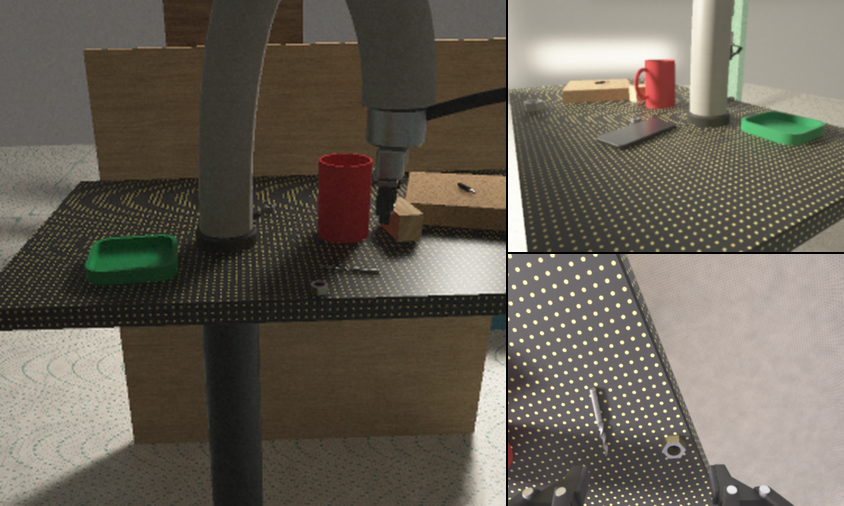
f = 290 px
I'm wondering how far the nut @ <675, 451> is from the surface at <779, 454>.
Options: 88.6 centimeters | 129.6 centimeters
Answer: 129.6 centimeters
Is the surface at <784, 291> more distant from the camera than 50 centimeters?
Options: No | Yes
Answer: Yes
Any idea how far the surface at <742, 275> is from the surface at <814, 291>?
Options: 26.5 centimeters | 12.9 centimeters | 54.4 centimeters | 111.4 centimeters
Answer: 26.5 centimeters
